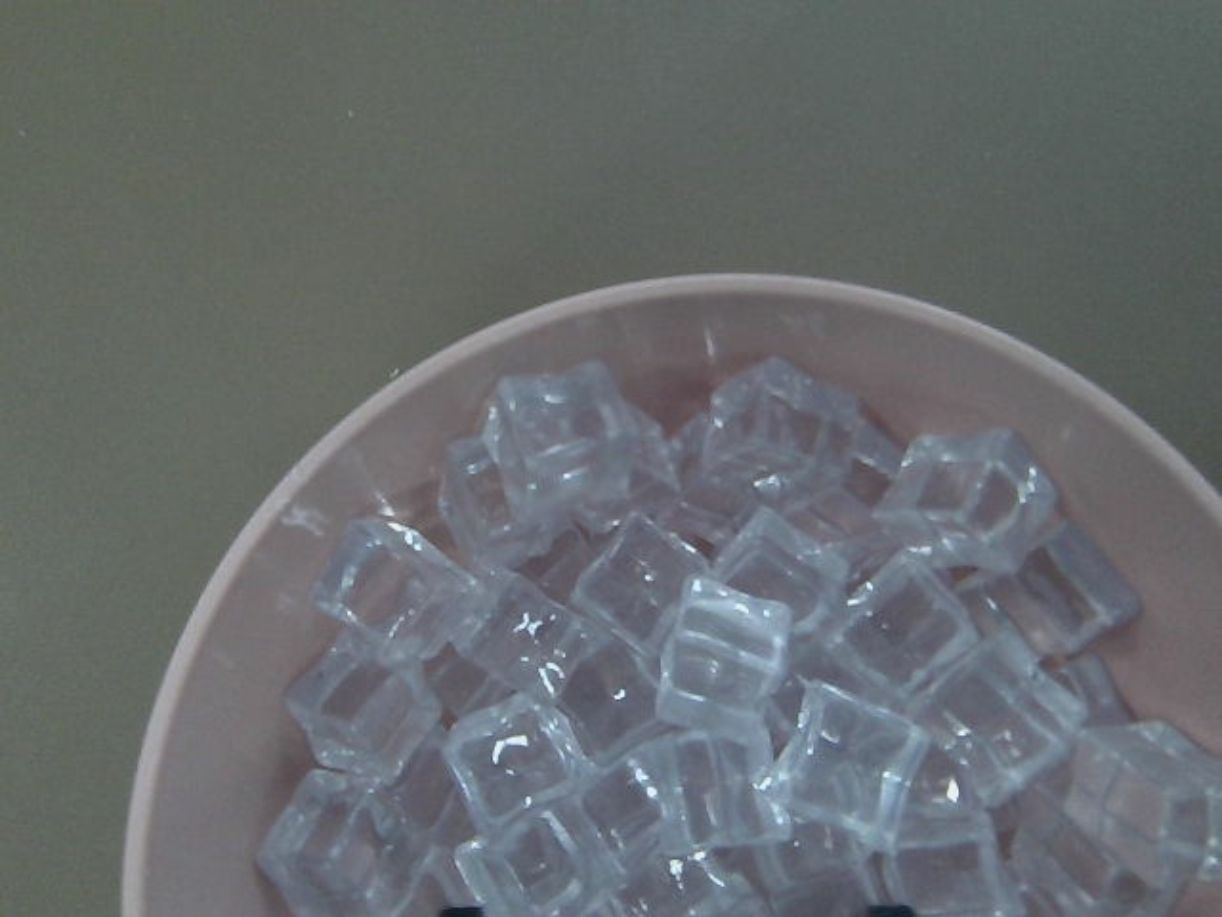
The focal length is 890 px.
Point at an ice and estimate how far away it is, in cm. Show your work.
Pixel: (969, 497)
Endpoints: (904, 458), (1041, 529)
Size in pixels = sqrt((1041 - 904)**2 + (529 - 458)**2) = 154 px
True size ~ 2.9 cm
Distance = focal length * true size / size in pixels = 890 * 2.9 / 154 = 16.8 cm
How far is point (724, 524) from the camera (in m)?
0.188
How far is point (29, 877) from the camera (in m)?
0.237
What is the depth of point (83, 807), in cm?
23.9
